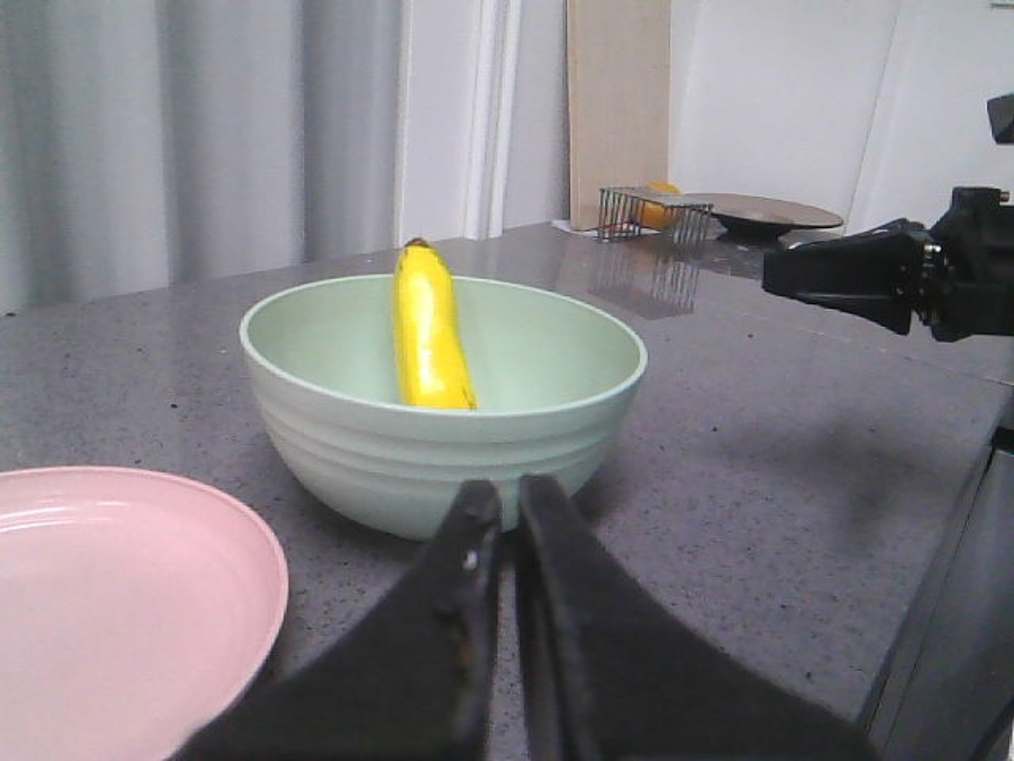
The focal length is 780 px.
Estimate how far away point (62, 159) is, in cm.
63.6
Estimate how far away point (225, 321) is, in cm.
62.3
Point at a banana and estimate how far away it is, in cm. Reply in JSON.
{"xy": [426, 327], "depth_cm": 43.6}
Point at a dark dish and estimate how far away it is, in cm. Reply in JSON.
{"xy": [759, 211], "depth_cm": 121.0}
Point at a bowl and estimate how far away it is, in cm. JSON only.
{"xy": [444, 443], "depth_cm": 29.8}
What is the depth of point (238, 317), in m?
0.635
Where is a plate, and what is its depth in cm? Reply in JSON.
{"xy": [111, 603], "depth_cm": 30.8}
